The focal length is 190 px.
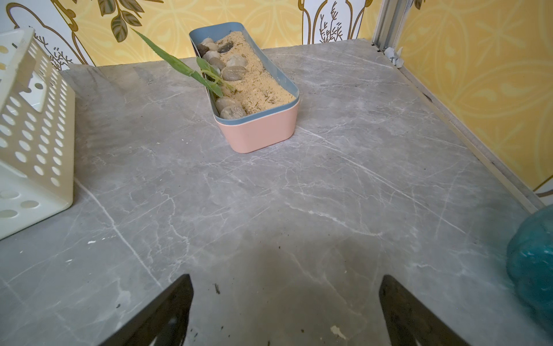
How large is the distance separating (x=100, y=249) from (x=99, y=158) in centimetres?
11.4

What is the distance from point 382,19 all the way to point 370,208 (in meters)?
0.423

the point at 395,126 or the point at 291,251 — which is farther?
the point at 395,126

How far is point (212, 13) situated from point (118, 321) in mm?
450

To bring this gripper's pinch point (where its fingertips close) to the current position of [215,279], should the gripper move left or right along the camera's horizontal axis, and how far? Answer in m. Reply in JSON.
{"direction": "left", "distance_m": 0.053}

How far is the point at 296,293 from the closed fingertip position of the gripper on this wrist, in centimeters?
5.7

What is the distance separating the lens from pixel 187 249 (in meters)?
0.164

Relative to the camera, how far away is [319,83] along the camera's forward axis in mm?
316

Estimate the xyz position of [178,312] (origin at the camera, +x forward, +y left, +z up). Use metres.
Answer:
(0.085, 0.045, -0.056)

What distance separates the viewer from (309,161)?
216 mm

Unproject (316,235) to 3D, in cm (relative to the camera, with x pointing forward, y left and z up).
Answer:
(16.8, -2.9, -4.9)

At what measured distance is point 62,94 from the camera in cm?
25.1

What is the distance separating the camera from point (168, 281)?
0.150 meters

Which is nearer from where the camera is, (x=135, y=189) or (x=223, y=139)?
(x=135, y=189)

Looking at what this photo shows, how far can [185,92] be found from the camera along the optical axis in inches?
12.31

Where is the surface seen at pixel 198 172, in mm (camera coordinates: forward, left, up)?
(212, 91, 1)

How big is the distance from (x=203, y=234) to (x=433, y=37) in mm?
447

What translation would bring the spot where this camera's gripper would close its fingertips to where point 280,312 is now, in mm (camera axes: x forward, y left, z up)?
(41, 2, -40)

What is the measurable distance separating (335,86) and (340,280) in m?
0.264

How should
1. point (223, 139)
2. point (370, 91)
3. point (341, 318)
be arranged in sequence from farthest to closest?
point (370, 91)
point (223, 139)
point (341, 318)

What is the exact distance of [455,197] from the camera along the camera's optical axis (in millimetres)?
185

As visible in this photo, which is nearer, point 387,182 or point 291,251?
point 291,251

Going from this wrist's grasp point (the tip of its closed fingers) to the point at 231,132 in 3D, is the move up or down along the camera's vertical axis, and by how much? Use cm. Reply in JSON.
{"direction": "up", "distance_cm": 8.9}

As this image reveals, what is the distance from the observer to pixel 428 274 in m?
0.147

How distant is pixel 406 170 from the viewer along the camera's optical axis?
0.674 feet

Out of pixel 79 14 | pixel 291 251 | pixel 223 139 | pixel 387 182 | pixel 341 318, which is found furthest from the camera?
pixel 79 14

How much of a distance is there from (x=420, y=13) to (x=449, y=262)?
406 millimetres
